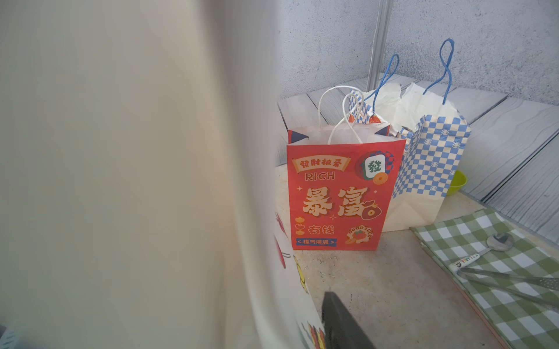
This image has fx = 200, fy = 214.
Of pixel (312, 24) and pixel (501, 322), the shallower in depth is pixel (501, 322).
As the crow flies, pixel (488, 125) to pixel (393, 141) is 41 centimetres.
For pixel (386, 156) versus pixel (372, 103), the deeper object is pixel (372, 103).
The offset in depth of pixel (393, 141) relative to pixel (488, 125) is -19 centimetres.
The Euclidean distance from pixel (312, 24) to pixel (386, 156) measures 52 centimetres.
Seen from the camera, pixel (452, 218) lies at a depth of 49 centimetres.
